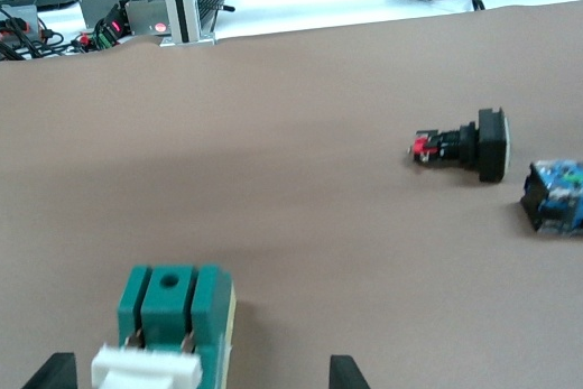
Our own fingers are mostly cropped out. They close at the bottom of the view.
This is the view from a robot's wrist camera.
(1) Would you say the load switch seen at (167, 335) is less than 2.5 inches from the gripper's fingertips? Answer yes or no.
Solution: yes
